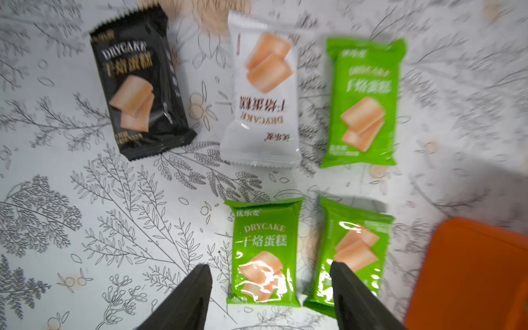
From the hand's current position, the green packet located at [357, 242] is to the right.
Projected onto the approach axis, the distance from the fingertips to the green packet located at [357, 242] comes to 0.03 metres.
